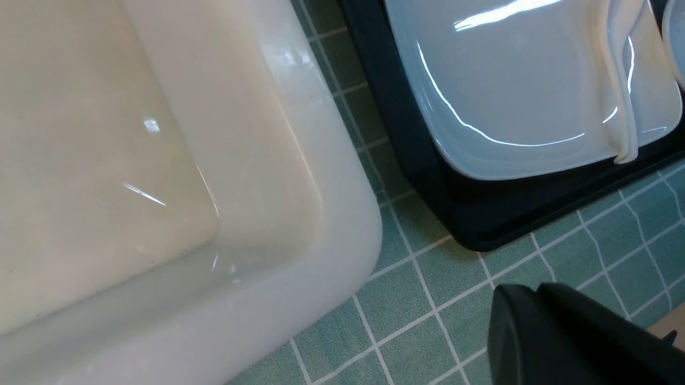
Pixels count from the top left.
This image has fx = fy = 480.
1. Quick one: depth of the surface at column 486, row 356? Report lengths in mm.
Roughly 326 mm.
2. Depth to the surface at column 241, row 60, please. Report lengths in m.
Depth: 0.160 m.
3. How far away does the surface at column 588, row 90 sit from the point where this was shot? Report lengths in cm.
38.5 cm from the camera.
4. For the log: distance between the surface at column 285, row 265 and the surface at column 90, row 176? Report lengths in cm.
~16.4 cm
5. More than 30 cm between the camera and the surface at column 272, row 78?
no
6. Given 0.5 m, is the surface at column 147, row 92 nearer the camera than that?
yes
